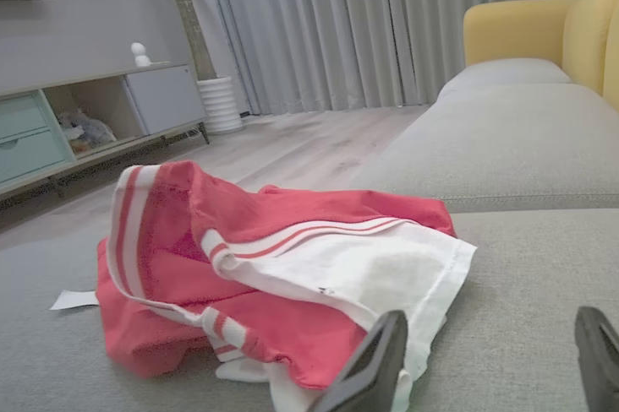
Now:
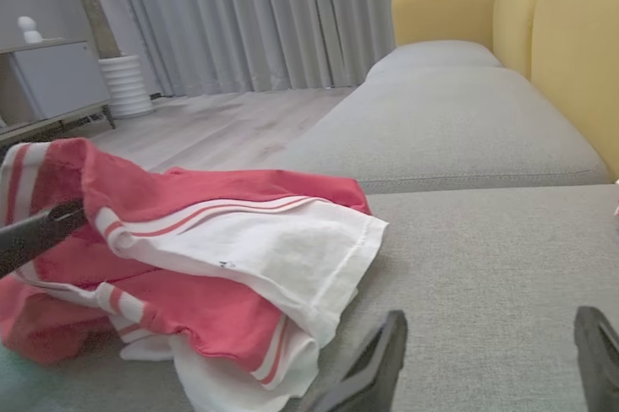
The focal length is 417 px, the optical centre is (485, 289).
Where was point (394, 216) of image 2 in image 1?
[476, 238]
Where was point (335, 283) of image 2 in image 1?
[425, 310]
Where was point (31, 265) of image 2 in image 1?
[139, 283]
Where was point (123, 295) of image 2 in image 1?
[226, 321]
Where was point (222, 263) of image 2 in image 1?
[322, 289]
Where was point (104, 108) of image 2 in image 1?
[200, 125]
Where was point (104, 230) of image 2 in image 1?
[209, 251]
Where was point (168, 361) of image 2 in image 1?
[262, 384]
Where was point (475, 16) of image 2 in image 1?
[545, 33]
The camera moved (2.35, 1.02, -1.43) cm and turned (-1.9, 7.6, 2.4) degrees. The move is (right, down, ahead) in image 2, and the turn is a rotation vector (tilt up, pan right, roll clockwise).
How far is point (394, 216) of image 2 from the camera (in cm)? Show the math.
Match in image 1: (476, 238)
Lens distortion: small
With the camera's turn undone = (476, 238) rotated by (1.9, -7.6, -2.4) degrees = (418, 225)
Disparity in x = 418 - 394 = 24 px
Pixels from centre = 418 - 485 = -67 px
Depth = (focal length * move right - pixels from centre * move ahead) / disparity = (417 * 2.35 - (-67) * (-1.43)) / 24 = (979.95 - 95.81) / 24 = 884.14 / 24 = 36.8 cm
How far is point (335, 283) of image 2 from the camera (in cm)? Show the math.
Match in image 1: (425, 310)
Lens distortion: small
With the camera's turn undone = (425, 310) rotated by (1.9, -7.6, -2.4) degrees = (368, 300)
Disparity in x = 368 - 335 = 33 px
Pixels from centre = 368 - 485 = -117 px
Depth = (focal length * move right - pixels from centre * move ahead) / disparity = (417 * 2.35 - (-117) * (-1.43)) / 33 = (979.95 - 167.31) / 33 = 812.64 / 33 = 24.6 cm
